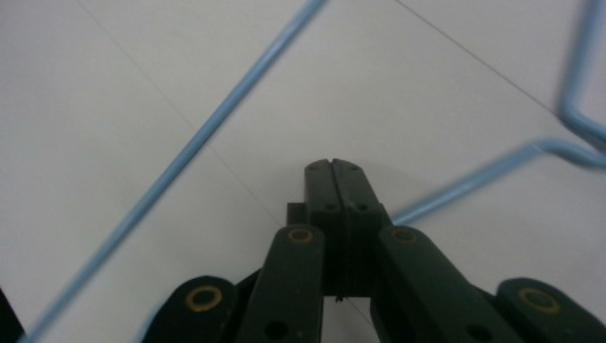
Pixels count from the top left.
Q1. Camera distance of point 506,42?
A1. 12 centimeters

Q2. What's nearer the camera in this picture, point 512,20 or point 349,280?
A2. point 349,280

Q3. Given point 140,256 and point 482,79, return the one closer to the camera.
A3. point 482,79

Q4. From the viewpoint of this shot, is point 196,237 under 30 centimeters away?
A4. yes

